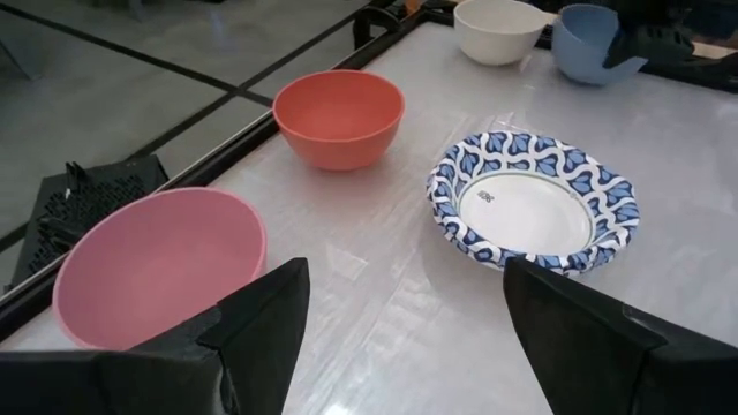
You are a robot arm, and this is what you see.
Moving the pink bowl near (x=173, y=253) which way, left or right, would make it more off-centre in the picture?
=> Left.
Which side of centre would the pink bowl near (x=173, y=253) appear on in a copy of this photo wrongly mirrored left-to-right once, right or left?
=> Right.
